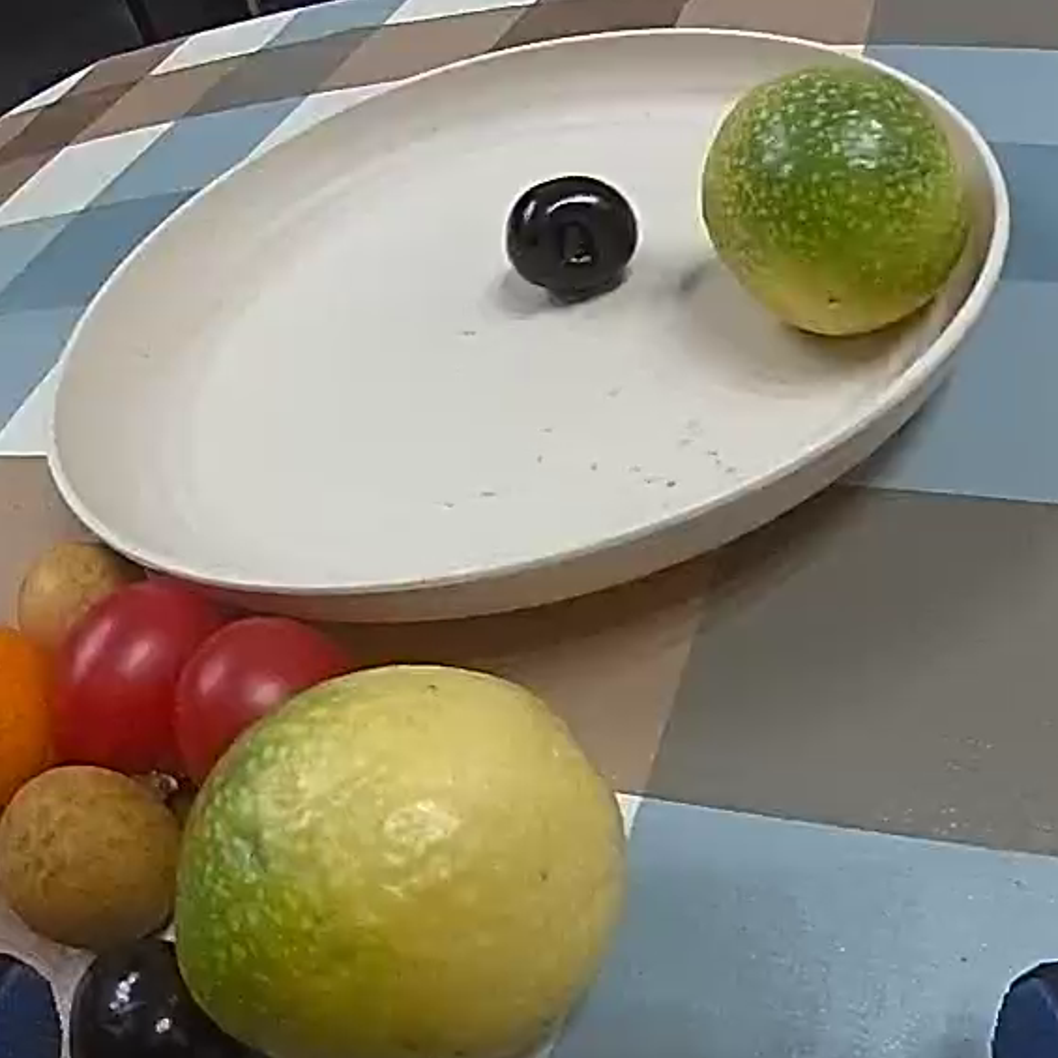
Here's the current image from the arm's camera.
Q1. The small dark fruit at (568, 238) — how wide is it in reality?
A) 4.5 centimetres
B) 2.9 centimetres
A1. B

